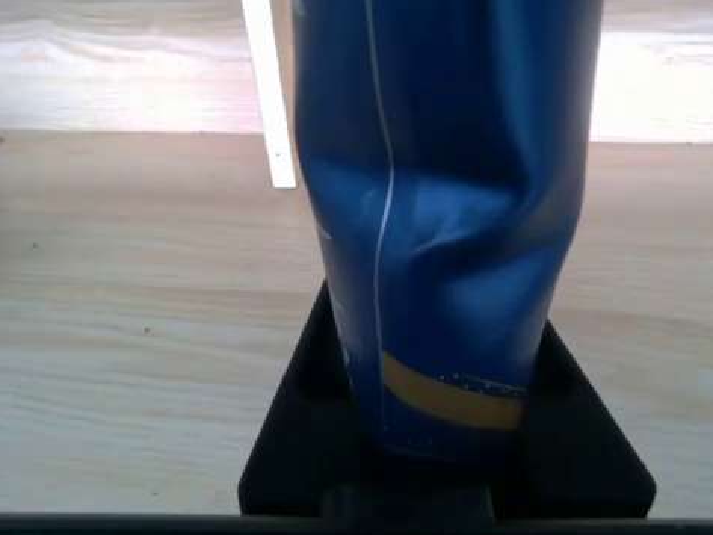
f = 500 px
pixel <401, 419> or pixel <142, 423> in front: Pixel <401, 419>
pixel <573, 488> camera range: 6.6cm
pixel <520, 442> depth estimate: 7.3cm
